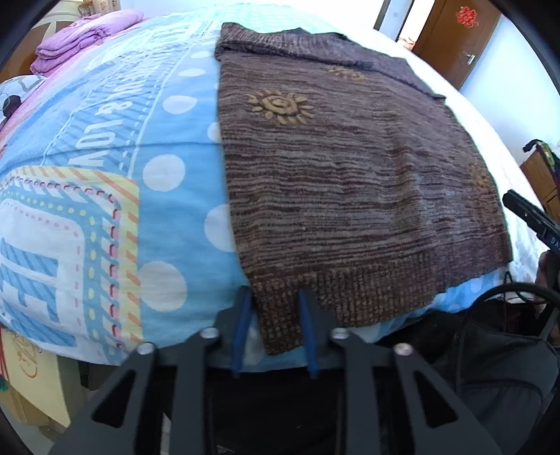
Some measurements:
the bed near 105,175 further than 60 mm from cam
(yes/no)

Yes.

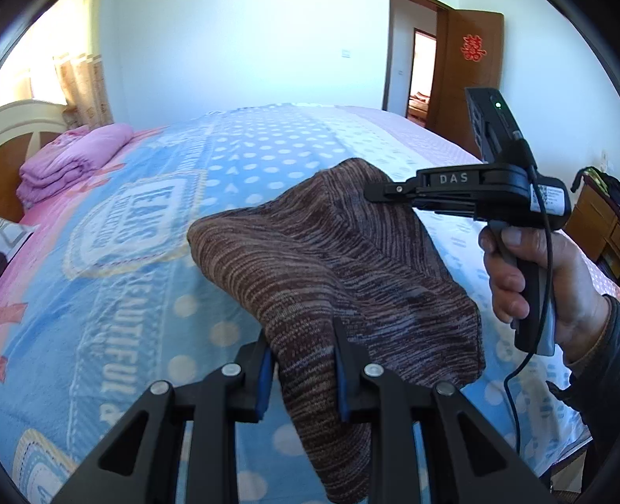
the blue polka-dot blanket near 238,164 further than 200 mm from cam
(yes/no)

Yes.

